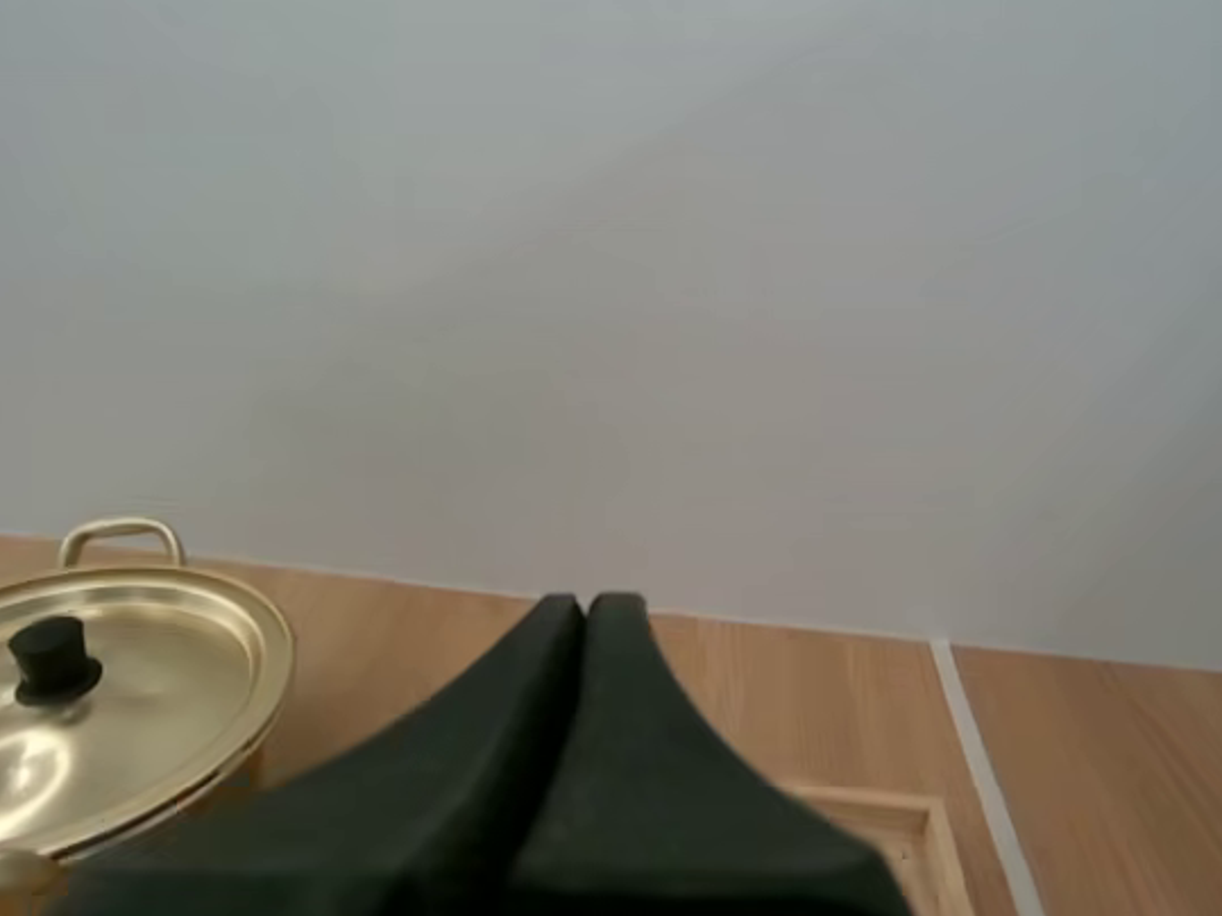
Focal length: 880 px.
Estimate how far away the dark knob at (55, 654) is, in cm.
33.0
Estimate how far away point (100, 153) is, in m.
0.463
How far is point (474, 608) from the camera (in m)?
0.532
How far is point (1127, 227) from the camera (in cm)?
44.8
